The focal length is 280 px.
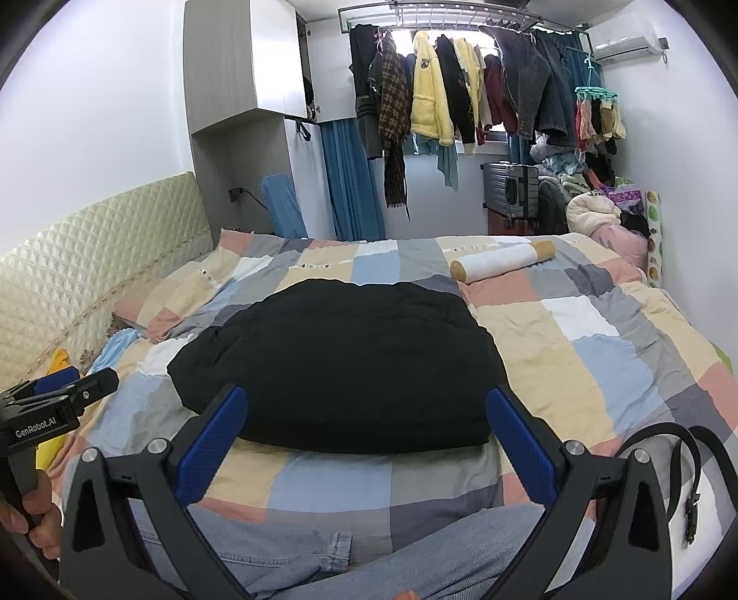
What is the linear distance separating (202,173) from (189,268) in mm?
742

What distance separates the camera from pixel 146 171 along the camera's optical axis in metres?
0.999

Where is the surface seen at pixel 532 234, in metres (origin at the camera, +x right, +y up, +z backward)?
(1.263, 0.521, -1.851)

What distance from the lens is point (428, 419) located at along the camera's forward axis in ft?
1.006

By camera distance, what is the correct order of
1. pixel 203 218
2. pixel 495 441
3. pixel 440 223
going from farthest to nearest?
1. pixel 440 223
2. pixel 203 218
3. pixel 495 441

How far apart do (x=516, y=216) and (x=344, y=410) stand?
6.607 ft

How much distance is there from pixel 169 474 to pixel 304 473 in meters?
0.347

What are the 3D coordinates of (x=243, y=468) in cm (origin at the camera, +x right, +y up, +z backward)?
(-18.6, -24.9, -34.9)

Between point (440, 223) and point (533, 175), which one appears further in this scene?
point (440, 223)

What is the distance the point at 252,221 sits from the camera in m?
1.787

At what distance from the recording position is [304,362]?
1.180ft

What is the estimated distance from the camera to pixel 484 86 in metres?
1.286

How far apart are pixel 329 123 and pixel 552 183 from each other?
1850 millimetres

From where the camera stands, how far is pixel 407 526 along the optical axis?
263mm

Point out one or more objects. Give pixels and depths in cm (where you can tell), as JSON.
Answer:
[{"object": "black belt", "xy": [675, 475]}, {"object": "suitcase", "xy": [512, 189], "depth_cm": 172.7}, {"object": "white rolled bolster", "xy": [503, 261], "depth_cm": 77.0}]

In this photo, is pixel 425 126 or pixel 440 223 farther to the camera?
pixel 440 223

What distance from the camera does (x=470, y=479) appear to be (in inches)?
11.57

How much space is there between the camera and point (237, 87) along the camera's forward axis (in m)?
1.032
